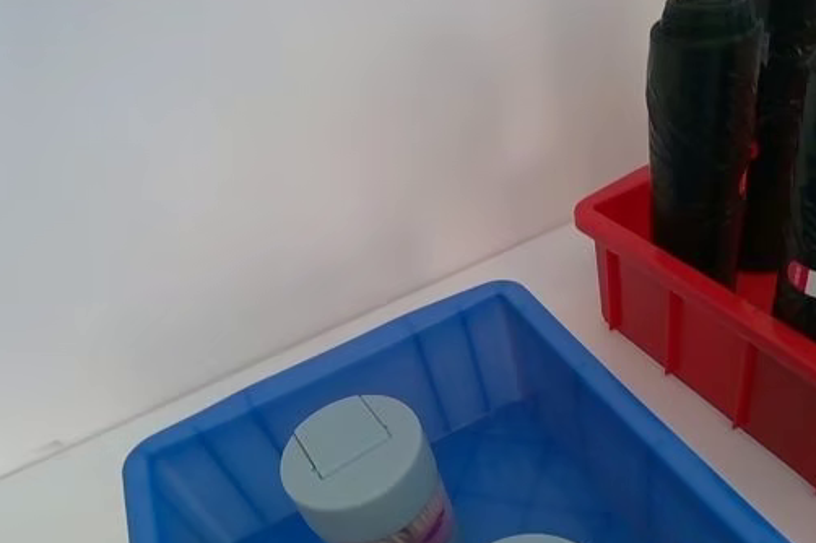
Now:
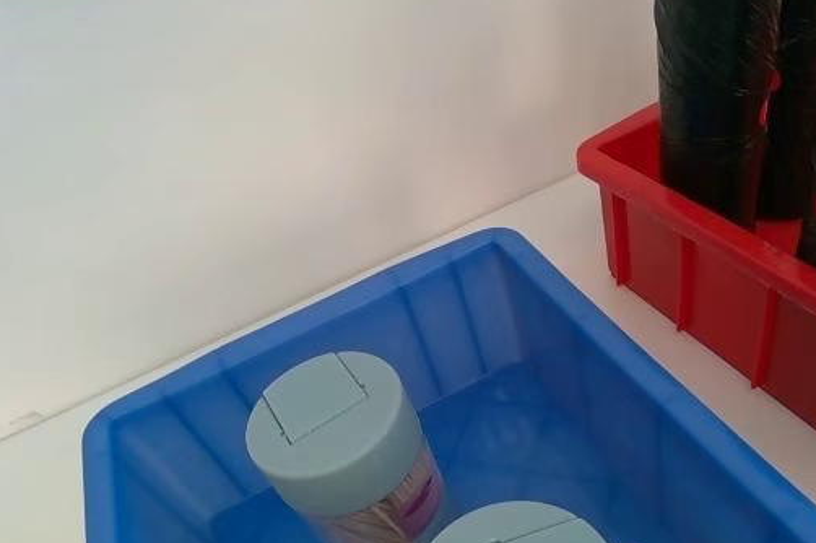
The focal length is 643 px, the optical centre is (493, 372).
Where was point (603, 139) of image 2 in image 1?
[599, 198]
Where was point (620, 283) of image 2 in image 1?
[612, 328]
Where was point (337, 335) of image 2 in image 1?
[356, 377]
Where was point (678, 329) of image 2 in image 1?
[666, 372]
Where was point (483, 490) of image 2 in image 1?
[487, 520]
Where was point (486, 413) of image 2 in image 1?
[489, 449]
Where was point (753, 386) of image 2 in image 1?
[734, 426]
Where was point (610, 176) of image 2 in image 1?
[604, 234]
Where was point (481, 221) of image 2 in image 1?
[483, 267]
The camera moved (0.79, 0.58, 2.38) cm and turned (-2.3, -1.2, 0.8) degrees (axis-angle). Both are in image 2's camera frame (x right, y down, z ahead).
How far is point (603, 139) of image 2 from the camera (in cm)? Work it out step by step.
In image 1: (599, 198)
Lens distortion: small
Without the rotation = (599, 198) rotated by (2.3, 1.2, -0.8) degrees = (612, 168)
Parallax in y = 168 - 139 = 29 px
Pixels from centre = 168 - 372 = -204 px
Depth = (focal length * move down - pixels from centre * move ahead) / parallax = (643 * 0.58 - (-204) * 2.38) / 29 = (372.94 - (-485.52)) / 29 = 858.46 / 29 = 29.6 cm
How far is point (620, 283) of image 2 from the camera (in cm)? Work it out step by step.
In image 1: (612, 328)
Lens distortion: small
Without the rotation = (612, 328) rotated by (2.3, 1.2, -0.8) degrees = (626, 300)
Parallax in y = 300 - 283 = 17 px
Pixels from centre = 300 - 372 = -72 px
Depth = (focal length * move down - pixels from centre * move ahead) / parallax = (643 * 0.58 - (-72) * 2.38) / 17 = (372.94 - (-171.36)) / 17 = 544.3 / 17 = 32.0 cm
